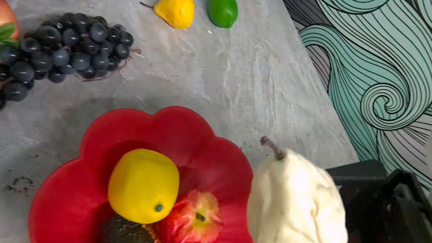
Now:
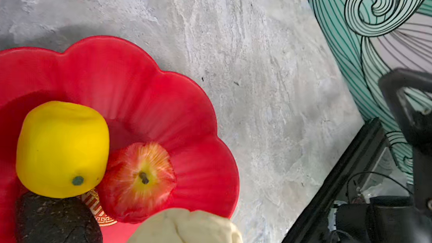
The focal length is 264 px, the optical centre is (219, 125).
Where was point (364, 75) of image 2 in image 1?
[380, 162]
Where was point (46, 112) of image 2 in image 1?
[140, 155]
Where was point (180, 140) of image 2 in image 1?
[222, 196]
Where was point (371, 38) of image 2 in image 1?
[385, 131]
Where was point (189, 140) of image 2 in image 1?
[229, 197]
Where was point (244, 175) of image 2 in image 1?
hidden
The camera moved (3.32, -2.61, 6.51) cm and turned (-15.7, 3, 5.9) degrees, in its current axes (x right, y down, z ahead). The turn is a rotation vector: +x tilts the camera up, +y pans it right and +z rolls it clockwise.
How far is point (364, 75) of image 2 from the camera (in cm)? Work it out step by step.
Same point in image 1: (380, 162)
Lens distortion: small
Without the rotation = (380, 162) rotated by (15.7, -3, -5.9) degrees = (362, 74)
Shift in x = 362 − 364 = -2 px, too small to triangulate
Depth by eye ≈ 62.8 cm
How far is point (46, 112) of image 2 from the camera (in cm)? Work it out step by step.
Same point in image 1: (140, 155)
Lens distortion: small
Without the rotation = (140, 155) rotated by (15.7, -3, -5.9) degrees = (124, 91)
Shift in x = 124 − 46 = 78 px
Pixels from centre = 124 − 219 = -95 px
Depth = (focal length × move right − pixels from centre × move ahead) ÷ shift = (264 × 3.32 − (-95) × 6.51) ÷ 78 = (876.48 − (-618.45)) ÷ 78 = 1494.93 ÷ 78 = 19.2 cm
